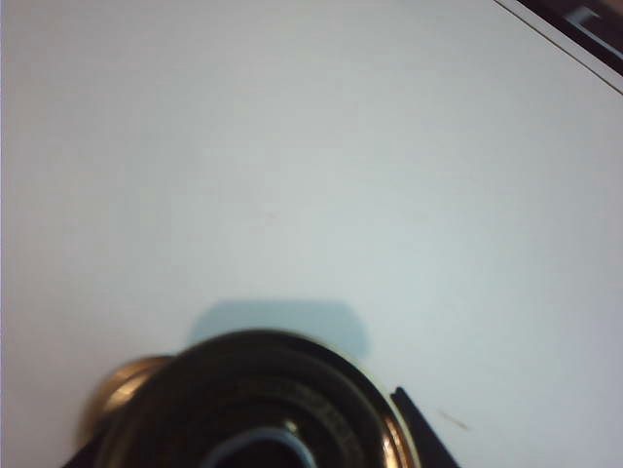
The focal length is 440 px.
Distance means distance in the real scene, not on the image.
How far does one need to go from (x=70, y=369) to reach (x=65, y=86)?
0.183 m

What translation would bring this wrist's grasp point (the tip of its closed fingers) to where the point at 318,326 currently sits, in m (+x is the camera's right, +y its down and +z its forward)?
(0.010, 0.010, 0.126)

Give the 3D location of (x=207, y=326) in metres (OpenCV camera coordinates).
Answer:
(-0.054, 0.046, 0.219)

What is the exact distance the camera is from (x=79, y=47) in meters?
0.304

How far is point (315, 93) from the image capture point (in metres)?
0.293

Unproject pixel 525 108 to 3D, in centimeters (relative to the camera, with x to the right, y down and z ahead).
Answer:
(13.8, -8.2, 29.4)

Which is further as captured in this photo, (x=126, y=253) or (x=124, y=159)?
(x=124, y=159)

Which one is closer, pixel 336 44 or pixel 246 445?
pixel 246 445

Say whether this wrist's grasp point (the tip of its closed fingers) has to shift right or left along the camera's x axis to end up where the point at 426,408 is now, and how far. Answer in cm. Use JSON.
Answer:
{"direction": "right", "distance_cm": 6.0}

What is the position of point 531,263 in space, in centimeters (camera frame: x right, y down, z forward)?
(11.6, 1.7, 24.2)

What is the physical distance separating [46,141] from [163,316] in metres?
0.136

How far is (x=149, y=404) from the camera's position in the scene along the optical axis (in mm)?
78

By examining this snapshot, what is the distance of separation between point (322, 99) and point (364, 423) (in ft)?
0.810

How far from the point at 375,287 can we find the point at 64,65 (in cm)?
25.0

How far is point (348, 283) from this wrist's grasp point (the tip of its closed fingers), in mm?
140

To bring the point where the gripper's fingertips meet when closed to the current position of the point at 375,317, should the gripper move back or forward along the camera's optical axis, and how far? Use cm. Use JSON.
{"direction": "forward", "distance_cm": 12.9}

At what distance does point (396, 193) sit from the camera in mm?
259

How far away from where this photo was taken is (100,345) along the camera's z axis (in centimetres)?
21.3

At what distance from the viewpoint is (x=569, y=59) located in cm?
31.8

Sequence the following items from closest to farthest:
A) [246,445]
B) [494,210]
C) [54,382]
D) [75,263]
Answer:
1. [246,445]
2. [54,382]
3. [75,263]
4. [494,210]

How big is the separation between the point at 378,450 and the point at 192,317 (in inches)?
6.47

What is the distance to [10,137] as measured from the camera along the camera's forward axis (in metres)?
0.266

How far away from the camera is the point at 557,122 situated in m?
0.290

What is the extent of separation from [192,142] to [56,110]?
89 millimetres

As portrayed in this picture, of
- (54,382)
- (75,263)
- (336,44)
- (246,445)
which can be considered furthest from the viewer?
(336,44)

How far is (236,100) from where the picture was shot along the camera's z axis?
28.7 centimetres

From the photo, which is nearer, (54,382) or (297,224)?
(54,382)
